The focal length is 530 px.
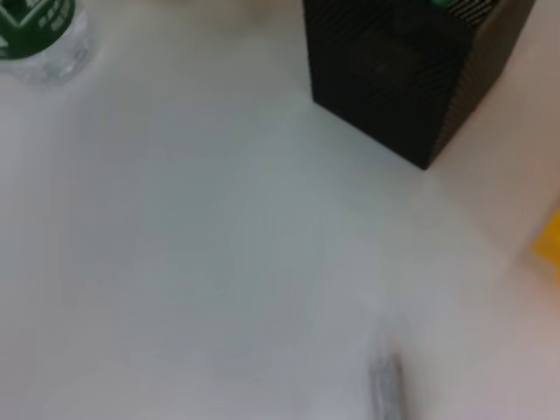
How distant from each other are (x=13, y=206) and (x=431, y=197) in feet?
0.700

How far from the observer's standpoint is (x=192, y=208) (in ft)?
0.879

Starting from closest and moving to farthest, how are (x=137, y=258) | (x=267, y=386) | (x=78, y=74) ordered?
(x=267, y=386), (x=137, y=258), (x=78, y=74)

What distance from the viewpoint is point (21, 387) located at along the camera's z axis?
0.809 feet

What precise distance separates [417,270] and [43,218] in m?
0.189

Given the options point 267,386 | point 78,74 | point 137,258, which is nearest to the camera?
point 267,386

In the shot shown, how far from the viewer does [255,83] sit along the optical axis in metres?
0.290

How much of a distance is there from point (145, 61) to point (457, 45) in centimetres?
19.1

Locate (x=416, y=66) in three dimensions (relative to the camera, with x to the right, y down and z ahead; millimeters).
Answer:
(47, -53, 194)

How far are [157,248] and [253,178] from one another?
2.32 inches

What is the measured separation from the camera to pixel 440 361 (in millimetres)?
232

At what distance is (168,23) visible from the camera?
0.310 metres

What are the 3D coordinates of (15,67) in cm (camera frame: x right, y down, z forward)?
(-14.3, -7.6, 28.2)

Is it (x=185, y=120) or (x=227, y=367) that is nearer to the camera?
(x=227, y=367)

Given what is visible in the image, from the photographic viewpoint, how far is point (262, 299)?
0.816 feet

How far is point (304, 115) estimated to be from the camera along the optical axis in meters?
0.280

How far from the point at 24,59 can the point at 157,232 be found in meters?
0.114

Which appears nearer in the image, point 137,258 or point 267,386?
point 267,386

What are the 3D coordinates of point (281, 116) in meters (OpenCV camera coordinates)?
(-0.002, -0.050, 0.281)

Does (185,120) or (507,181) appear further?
(185,120)

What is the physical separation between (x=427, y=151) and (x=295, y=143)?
0.222 ft

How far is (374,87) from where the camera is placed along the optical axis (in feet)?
0.743

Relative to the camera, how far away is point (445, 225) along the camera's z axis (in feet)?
0.827
